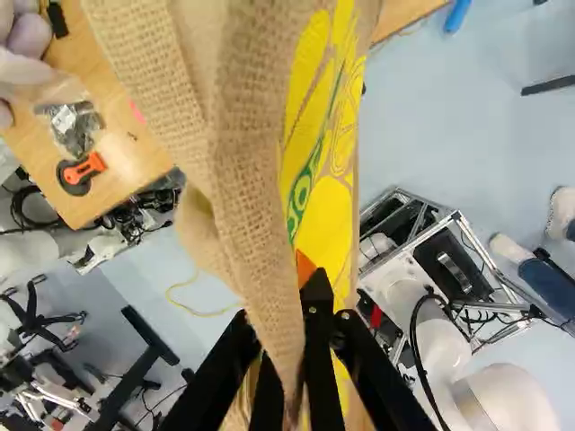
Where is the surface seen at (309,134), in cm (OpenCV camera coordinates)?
(0.8, -4.8, 11.6)

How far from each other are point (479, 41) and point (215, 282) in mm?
1858

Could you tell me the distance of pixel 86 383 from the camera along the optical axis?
5.981 feet

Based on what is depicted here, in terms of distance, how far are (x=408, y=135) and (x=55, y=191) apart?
1.317 metres

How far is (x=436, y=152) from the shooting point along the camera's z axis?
1.063 m

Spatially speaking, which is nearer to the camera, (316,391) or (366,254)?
(316,391)

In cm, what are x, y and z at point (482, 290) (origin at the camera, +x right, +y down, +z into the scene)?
(61.7, 22.3, 69.9)

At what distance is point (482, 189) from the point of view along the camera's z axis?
1.097 meters

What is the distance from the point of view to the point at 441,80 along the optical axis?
3.171ft

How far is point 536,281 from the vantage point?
95.8 cm

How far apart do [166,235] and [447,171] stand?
1612 mm

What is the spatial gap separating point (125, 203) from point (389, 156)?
3.948 ft

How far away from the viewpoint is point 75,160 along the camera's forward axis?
484mm

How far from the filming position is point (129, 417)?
1.910 meters

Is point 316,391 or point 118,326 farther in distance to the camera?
point 118,326

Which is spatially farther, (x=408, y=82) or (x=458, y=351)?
(x=408, y=82)

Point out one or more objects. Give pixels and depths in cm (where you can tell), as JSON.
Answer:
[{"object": "table", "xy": [122, 148], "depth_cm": 47.7}, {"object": "bag", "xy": [238, 171]}]

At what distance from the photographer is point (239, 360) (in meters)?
0.107
